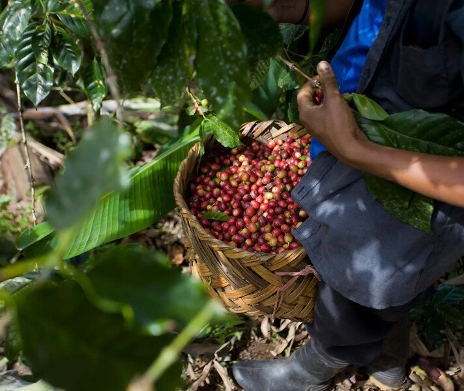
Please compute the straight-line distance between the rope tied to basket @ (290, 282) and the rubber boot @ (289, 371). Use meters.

0.34 meters

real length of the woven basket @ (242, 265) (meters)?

0.37 meters

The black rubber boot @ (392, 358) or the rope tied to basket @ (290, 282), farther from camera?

the black rubber boot

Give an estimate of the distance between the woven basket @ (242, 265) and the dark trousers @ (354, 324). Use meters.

0.25 meters

